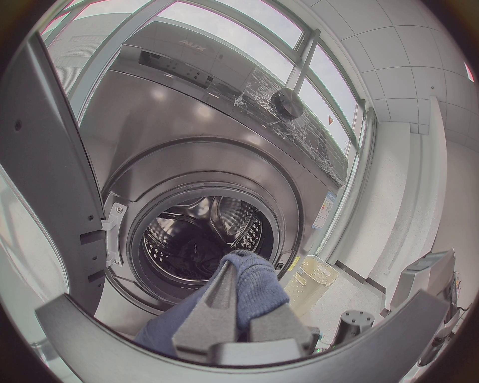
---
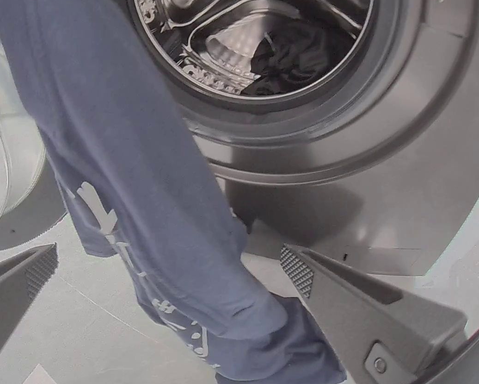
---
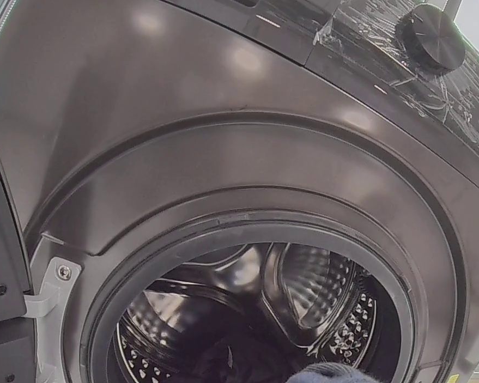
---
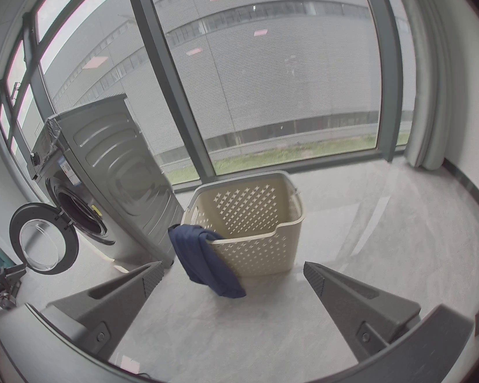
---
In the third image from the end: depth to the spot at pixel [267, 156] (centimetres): 31
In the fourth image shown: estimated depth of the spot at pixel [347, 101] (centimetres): 84
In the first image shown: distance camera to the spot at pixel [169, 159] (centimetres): 17
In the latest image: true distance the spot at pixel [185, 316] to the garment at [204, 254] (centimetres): 40
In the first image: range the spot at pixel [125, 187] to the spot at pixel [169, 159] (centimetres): 8
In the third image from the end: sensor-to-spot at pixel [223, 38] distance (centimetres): 47
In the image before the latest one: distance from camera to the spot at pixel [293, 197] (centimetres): 21
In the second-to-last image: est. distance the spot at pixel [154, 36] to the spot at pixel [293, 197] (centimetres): 14
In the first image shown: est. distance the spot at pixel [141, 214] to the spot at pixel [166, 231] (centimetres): 36
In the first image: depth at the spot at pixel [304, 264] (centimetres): 81
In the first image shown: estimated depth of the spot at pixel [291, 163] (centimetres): 24
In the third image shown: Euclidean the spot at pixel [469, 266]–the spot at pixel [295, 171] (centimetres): 21
